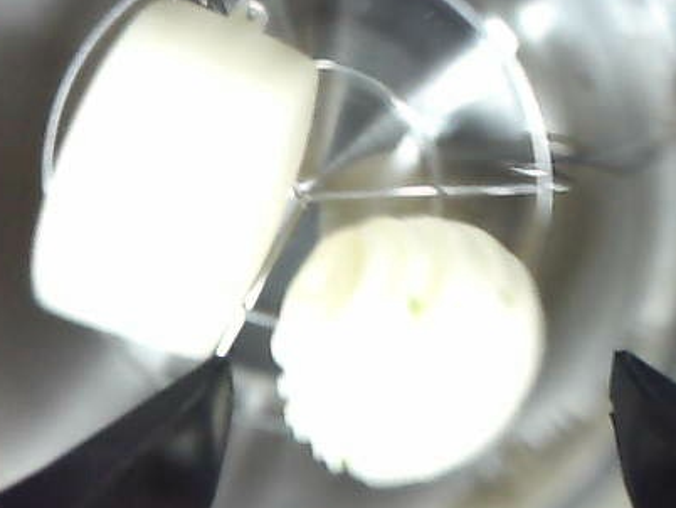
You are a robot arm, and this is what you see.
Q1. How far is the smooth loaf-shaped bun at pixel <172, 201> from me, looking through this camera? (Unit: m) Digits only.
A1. 0.136

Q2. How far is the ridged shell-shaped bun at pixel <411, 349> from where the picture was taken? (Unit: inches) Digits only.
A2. 5.4

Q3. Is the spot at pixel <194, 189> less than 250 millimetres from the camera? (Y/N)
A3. Y

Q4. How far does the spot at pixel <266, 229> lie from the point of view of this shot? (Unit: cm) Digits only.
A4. 14.5

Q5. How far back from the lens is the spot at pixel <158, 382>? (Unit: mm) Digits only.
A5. 191

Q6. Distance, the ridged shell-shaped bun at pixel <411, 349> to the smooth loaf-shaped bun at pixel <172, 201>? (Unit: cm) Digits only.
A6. 5.0

